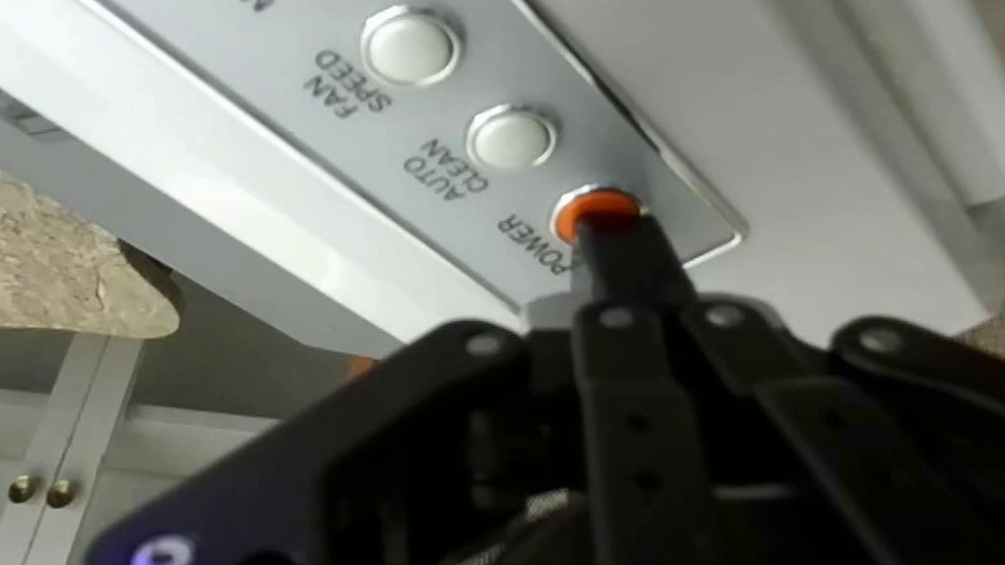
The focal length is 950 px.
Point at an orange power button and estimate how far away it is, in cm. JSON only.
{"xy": [608, 202], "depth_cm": 16.6}
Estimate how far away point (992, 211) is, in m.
0.21
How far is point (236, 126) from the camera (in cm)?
15.2
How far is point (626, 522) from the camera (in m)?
0.08
